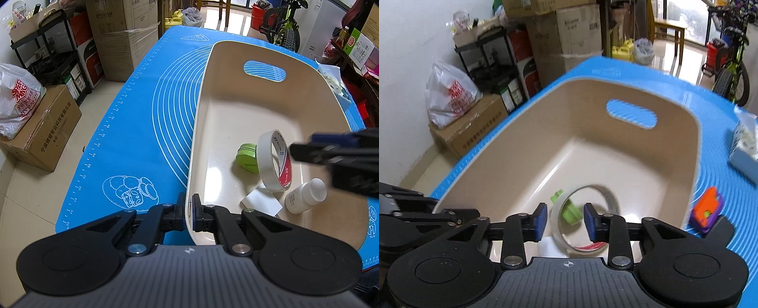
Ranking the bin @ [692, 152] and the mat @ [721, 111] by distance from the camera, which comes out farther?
The mat.

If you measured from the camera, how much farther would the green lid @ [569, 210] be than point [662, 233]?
14 centimeters.

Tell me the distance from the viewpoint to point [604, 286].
4 centimeters.

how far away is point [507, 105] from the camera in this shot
112 centimeters.

